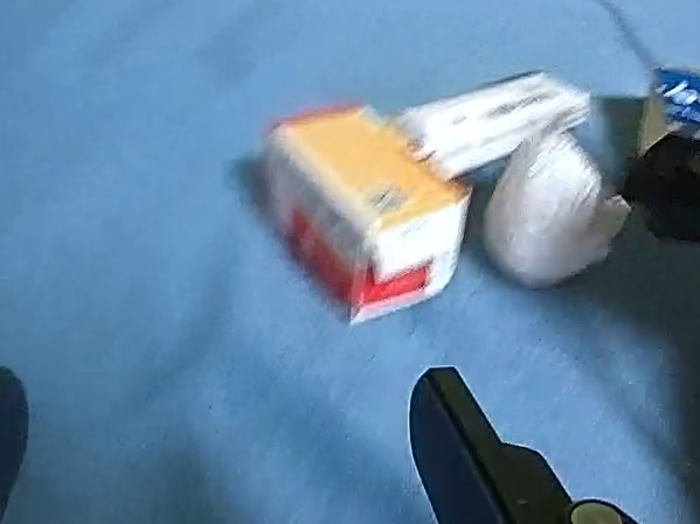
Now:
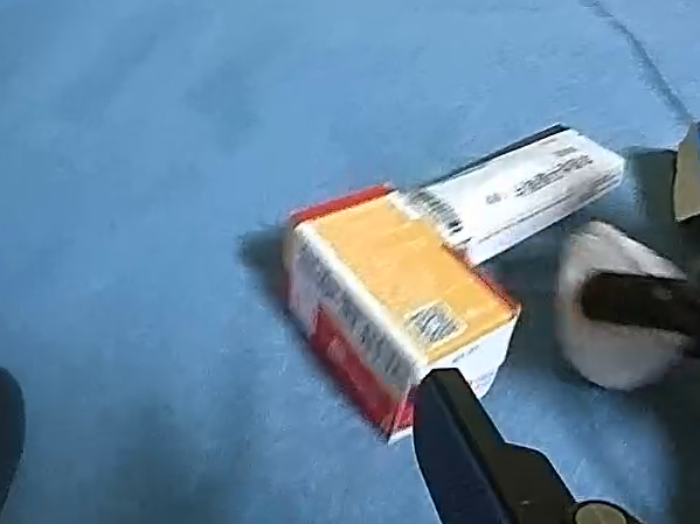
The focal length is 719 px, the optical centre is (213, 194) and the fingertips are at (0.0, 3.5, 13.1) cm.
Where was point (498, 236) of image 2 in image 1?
[464, 154]
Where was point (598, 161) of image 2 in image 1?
[564, 96]
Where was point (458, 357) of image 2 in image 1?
[411, 228]
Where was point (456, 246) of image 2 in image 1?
[418, 157]
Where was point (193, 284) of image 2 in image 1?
[186, 199]
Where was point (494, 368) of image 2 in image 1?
[453, 246]
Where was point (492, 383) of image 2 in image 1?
[450, 271]
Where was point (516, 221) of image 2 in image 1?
[481, 142]
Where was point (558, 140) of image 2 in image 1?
[528, 80]
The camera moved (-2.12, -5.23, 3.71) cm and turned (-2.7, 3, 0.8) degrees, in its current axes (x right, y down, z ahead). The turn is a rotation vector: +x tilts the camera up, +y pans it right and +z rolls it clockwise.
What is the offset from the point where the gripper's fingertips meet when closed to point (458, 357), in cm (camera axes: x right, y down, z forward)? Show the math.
Same point in image 1: (411, 228)
Lens distortion: large, but it mostly cancels out here
Without the rotation = (411, 228) rotated by (2.7, -3, -0.8) degrees = (371, 191)
Shift in y = 191 - 357 = -166 px
Pixels from centre = 191 - 194 = -3 px
Depth = (focal length × move down - pixels from centre × move ahead) / shift = (719 × (-5.23) - (-3) × 3.71) / (-166) = (-3760.37 - (-11.13)) / (-166) = -3749.24 / (-166) = 22.6 cm
Right of the camera ≈ 8.2 cm
Down from the camera ≈ 5.5 cm
From the fingertips = (right, down, depth) - fingertips = (8.2, 5.5, 22.6) - (0.0, 3.5, 13.1) = (8.2, 2.0, 9.5) cm
Between the fingers? no
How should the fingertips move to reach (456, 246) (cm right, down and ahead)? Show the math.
Same point in image 1: (418, 157)
Lens distortion: small
Without the rotation = (418, 157) rotated by (2.7, -3, -0.8) degrees = (378, 121)
Shift in y = 121 - 246 = -125 px
Pixels from centre = 121 - 194 = -73 px
Depth = (focal length × move down - pixels from centre × move ahead) / shift = (719 × (-5.23) - (-73) × 3.71) / (-125) = (-3760.37 - (-270.83)) / (-125) = -3489.54 / (-125) = 27.9 cm
Right of the camera ≈ 9.8 cm
Down from the camera ≈ 2.1 cm
From the fingertips = (right, down, depth) - fingertips = (9.8, 2.1, 27.9) - (0.0, 3.5, 13.1) = (9.8, -1.4, 14.8) cm
Between the fingers? no
